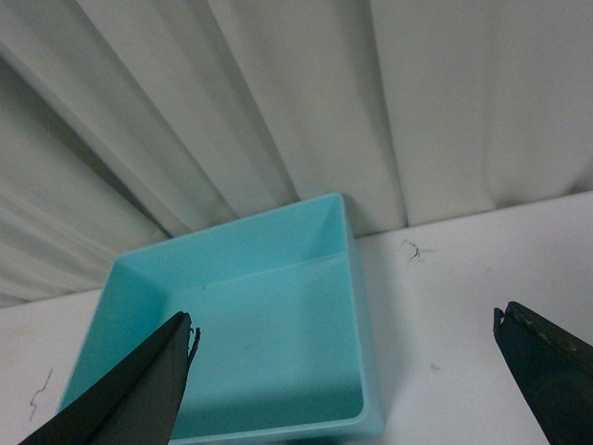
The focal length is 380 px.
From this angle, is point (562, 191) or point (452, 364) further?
point (562, 191)

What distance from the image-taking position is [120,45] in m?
0.30

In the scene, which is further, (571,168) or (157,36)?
(571,168)

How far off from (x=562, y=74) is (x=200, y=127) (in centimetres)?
31.8

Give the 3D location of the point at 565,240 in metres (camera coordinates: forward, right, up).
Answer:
(0.402, 0.289, -0.019)

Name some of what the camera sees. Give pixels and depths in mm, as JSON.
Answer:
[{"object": "box", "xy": [351, 282], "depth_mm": 345}]

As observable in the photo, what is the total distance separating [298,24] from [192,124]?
0.14 m

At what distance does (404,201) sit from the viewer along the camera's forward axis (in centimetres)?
44.7

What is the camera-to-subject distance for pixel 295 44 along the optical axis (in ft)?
0.97

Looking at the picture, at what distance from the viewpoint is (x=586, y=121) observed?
0.35 meters

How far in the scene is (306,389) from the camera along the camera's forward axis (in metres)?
0.40

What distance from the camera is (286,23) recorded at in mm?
283

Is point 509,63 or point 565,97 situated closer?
point 509,63

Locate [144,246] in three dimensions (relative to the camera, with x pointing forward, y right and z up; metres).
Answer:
(0.522, -0.208, -0.034)

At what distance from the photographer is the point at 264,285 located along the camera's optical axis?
20.05 inches

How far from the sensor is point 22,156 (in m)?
0.39

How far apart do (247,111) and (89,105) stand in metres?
0.14

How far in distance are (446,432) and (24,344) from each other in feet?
2.14
